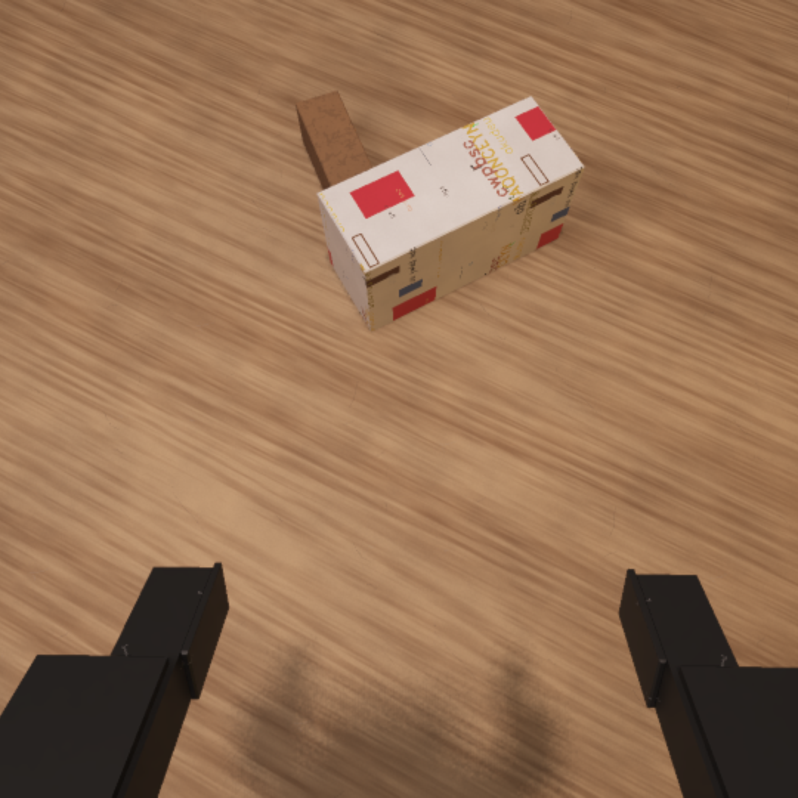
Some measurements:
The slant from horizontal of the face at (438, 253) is 90 deg.
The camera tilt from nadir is 19 deg.
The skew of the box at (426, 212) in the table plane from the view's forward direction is 62 deg.
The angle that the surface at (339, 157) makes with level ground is 0 deg.
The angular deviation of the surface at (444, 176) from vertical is 90 deg.
